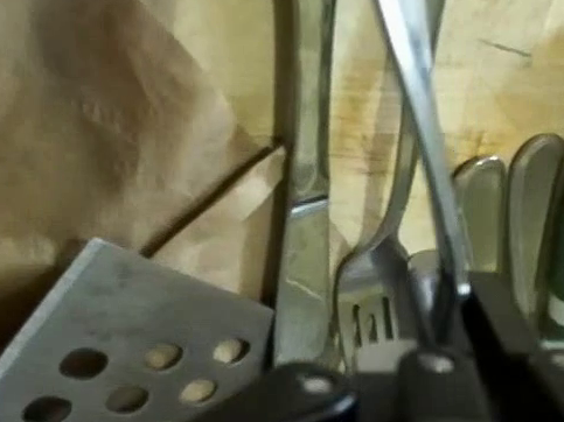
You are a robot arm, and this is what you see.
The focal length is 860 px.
Say the depth of the fork at (x=375, y=288). A rough figure will do. Use a full sentence. The fork at (x=375, y=288) lies at roughly 11 in from the camera.
Say the depth of the spoon at (x=405, y=26). A rough figure will do. Use a full sentence. The spoon at (x=405, y=26) lies at roughly 6 in from the camera.
Say the depth of the knife at (x=308, y=120). A rough figure will do. Use a full sentence. The knife at (x=308, y=120) lies at roughly 9 in from the camera.
